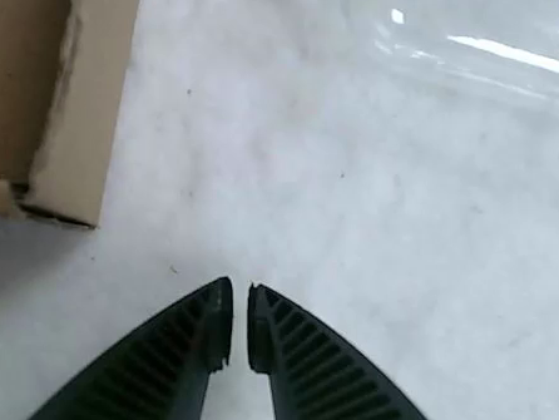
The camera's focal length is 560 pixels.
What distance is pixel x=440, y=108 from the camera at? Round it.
Depth: 0.18 m.
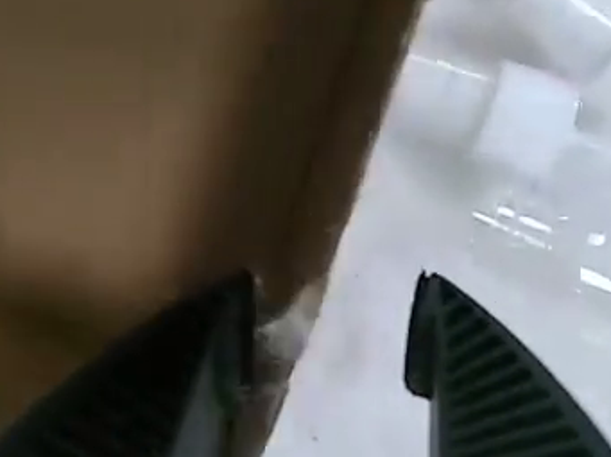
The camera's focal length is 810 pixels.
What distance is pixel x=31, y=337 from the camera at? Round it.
Depth: 0.18 m.
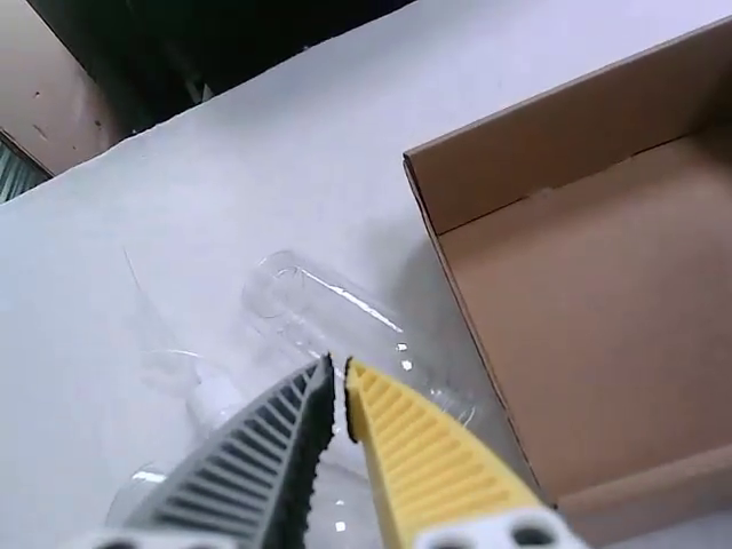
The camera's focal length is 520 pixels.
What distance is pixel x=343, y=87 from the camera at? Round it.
Depth: 0.41 m.
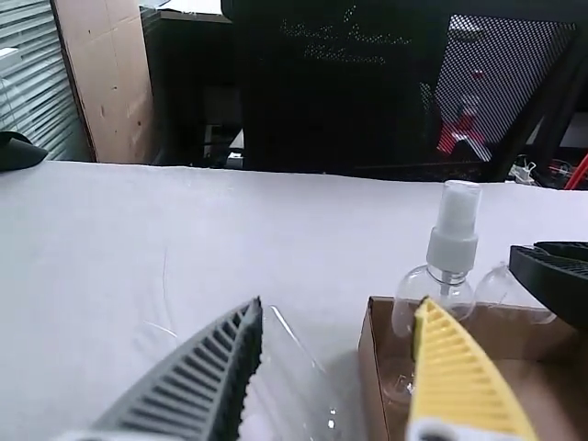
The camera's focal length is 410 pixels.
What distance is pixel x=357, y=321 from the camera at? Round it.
Depth: 0.34 m.
